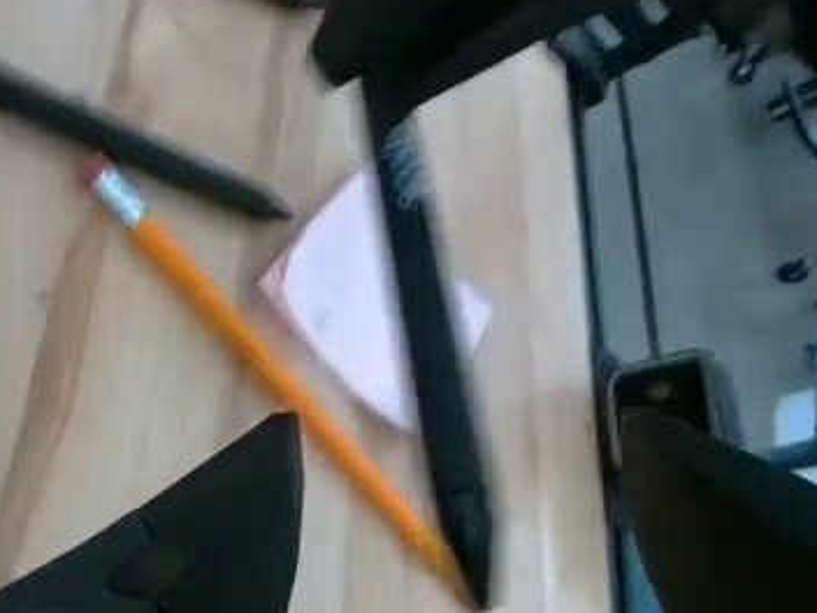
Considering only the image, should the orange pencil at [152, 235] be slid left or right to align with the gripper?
right
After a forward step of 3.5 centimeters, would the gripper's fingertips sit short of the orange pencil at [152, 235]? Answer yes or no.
yes
